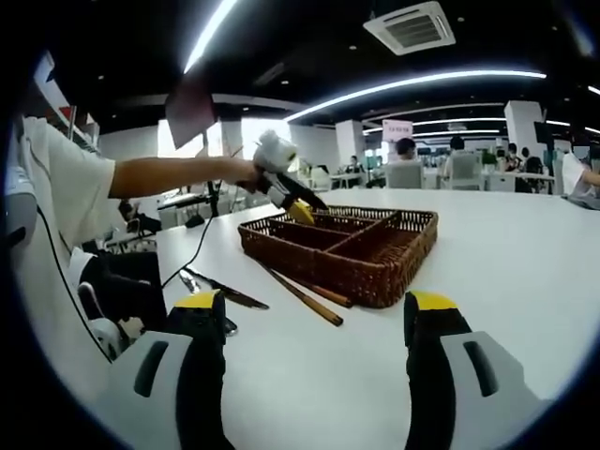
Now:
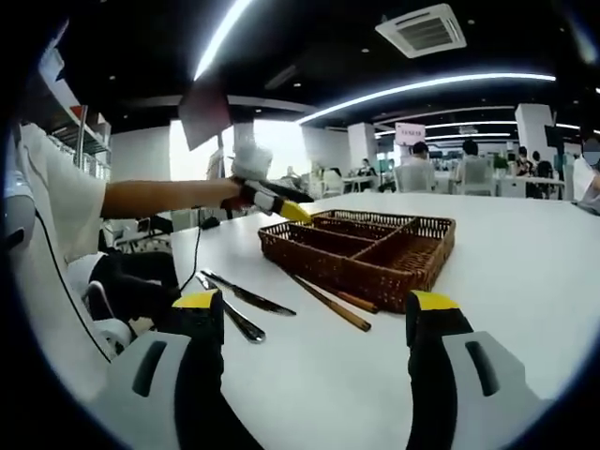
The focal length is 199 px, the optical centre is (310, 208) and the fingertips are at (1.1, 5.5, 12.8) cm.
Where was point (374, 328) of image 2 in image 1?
[346, 323]
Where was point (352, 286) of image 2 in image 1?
[326, 280]
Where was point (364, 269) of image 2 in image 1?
[335, 262]
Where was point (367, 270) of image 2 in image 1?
[338, 262]
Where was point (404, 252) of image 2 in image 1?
[384, 246]
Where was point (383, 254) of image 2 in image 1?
[359, 247]
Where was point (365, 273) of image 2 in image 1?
[337, 266]
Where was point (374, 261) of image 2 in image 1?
[349, 254]
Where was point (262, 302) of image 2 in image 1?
[237, 296]
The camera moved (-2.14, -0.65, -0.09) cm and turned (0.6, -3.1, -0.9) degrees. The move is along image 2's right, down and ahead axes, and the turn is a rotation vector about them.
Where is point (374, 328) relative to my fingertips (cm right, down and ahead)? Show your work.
Same point in image 1: (346, 323)
Lens distortion: too large to triangulate
Depth ≈ 16.9 cm
Right of the camera ≈ 6.5 cm
Down from the camera ≈ 12.4 cm
Offset = (right, down, depth) − fingertips = (6.5, 12.4, 16.9) − (1.1, 5.5, 12.8) = (5.4, 6.9, 4.1) cm
Between the fingers? no
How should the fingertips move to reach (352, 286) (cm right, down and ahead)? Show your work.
Same point in image 1: (326, 280)
Lens distortion: too large to triangulate
Depth ≈ 23.3 cm
Right of the camera ≈ 5.2 cm
Down from the camera ≈ 9.9 cm
Offset = (right, down, depth) − fingertips = (5.2, 9.9, 23.3) − (1.1, 5.5, 12.8) = (4.1, 4.4, 10.5) cm
Between the fingers? no
